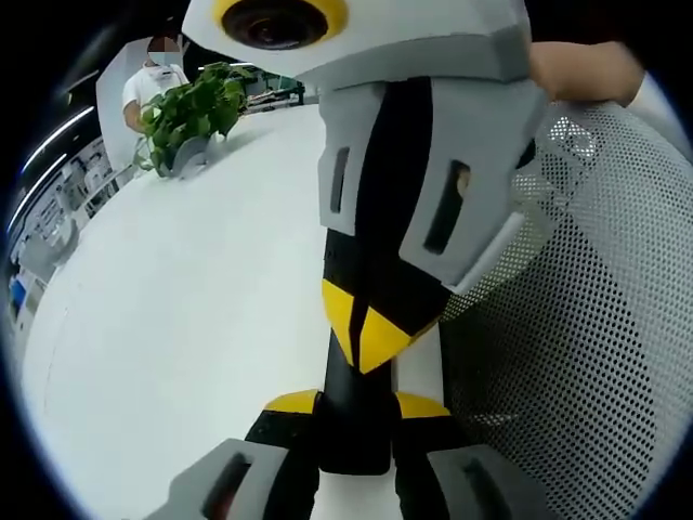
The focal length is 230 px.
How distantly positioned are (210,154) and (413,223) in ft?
2.031

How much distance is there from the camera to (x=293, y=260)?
19.7 centimetres

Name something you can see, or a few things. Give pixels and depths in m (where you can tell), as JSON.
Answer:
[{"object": "white table", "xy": [173, 313], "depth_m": 0.155}, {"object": "slim black remote", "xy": [354, 439], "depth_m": 0.088}, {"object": "potted plant", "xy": [193, 117]}, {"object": "mesh chair", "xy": [586, 325]}]

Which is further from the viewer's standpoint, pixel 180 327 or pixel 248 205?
pixel 248 205

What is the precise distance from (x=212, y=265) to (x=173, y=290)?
0.051 meters

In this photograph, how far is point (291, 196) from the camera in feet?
0.898

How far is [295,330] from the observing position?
152 millimetres

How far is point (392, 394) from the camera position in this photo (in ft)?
0.333

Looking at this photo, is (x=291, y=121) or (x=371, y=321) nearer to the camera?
(x=371, y=321)

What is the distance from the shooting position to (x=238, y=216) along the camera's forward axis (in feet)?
0.815

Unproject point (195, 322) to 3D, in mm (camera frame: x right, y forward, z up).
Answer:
(-135, 152, -36)

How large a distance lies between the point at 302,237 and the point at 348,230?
0.146 m

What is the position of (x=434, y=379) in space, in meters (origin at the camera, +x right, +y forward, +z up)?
(0.047, 0.127, -0.062)

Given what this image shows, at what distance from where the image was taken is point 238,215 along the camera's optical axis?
251 millimetres

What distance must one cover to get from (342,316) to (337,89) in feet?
0.312

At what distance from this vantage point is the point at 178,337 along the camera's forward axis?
14.1 cm

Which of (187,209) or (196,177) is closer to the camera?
(187,209)

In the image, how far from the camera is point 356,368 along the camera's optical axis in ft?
0.360
